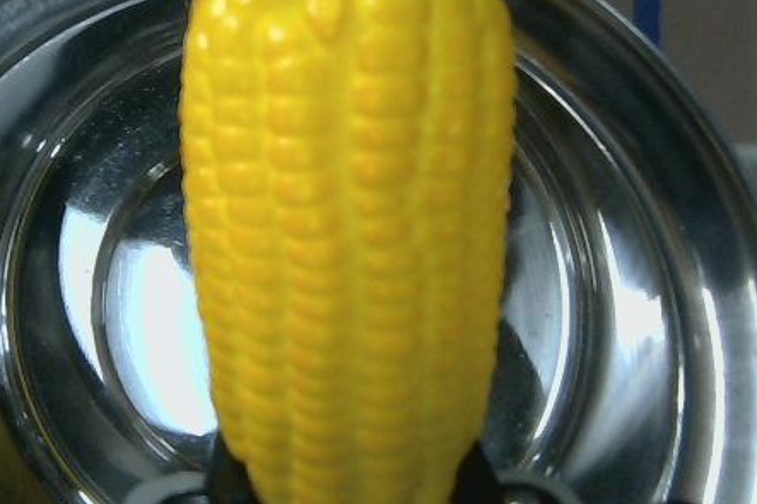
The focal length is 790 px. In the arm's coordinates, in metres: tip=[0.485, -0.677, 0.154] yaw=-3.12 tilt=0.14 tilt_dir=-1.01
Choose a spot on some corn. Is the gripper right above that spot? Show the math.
Corn: at (349, 76)
Going straight down, the gripper lands at: (337, 440)
Error right in the picture ~ 0.004 m
Error up in the picture ~ 0.068 m
Picture right, in the arm's axes = (cos(yaw), sin(yaw)) = (cos(-3.12), sin(-3.12)) = (-1.000, -0.022)
Picture up, in the arm's axes = (-sin(yaw), cos(yaw)) = (0.022, -1.000)
Move = error right * picture right + error up * picture up = 0.004 * (-1.000, -0.022) + 0.068 * (0.022, -1.000) = (-0.003, -0.068) m
New position = tip + move = (0.485, -0.677) + (-0.003, -0.068) = (0.482, -0.745) m
Length of the move = sqrt((-0.003)**2 + (-0.068)**2) = 0.068 m
Lined up (within 0.02 m)? 0.068 >= 0.02, so no
